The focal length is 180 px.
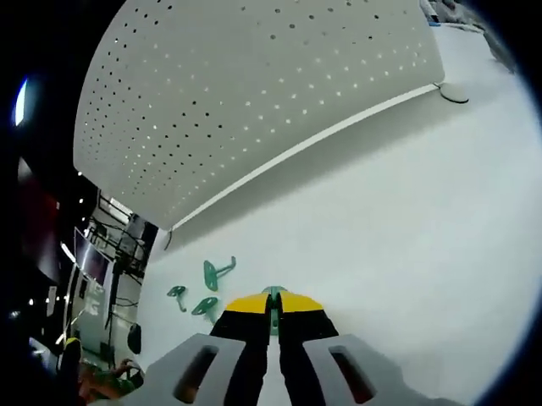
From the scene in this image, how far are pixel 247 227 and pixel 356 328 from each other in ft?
0.60

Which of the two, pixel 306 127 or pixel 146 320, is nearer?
pixel 306 127

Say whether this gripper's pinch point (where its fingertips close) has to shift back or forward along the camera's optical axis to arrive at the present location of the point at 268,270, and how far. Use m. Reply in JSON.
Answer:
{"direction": "forward", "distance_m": 0.052}

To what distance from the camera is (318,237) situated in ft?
0.53

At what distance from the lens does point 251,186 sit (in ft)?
0.94

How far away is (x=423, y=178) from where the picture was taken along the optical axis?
0.385ft

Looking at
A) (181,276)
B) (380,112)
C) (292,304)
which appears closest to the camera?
(292,304)

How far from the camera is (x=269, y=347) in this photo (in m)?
0.13

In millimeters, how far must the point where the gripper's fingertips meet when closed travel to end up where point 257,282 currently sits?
63

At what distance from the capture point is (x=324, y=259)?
14.7 centimetres

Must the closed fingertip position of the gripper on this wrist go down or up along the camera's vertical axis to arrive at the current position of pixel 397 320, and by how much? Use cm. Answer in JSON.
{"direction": "down", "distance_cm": 2.1}

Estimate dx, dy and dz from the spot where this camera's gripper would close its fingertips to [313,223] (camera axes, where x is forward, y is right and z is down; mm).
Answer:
(47, 29, -41)

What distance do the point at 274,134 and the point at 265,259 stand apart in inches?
6.56

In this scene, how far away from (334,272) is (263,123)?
7.88 inches

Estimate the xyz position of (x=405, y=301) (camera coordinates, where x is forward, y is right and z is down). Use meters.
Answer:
(0.086, 0.091, 0.064)

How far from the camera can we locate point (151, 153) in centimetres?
24.8

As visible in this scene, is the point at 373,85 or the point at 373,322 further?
the point at 373,85

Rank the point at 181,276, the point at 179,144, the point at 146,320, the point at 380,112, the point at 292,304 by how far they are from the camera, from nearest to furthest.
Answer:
the point at 292,304, the point at 380,112, the point at 179,144, the point at 181,276, the point at 146,320

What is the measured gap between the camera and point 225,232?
267 millimetres

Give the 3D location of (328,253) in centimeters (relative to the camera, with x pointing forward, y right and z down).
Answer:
(14.8, 4.8, 3.9)

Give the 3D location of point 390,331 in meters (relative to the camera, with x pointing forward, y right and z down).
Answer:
(0.081, 0.080, 0.084)

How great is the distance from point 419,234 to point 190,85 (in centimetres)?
28.7

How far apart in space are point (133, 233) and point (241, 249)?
5502 mm

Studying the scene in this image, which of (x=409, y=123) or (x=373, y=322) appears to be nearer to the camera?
(x=373, y=322)

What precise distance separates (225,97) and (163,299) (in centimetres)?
39.9

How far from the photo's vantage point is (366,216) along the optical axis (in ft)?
0.46

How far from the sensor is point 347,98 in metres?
0.19
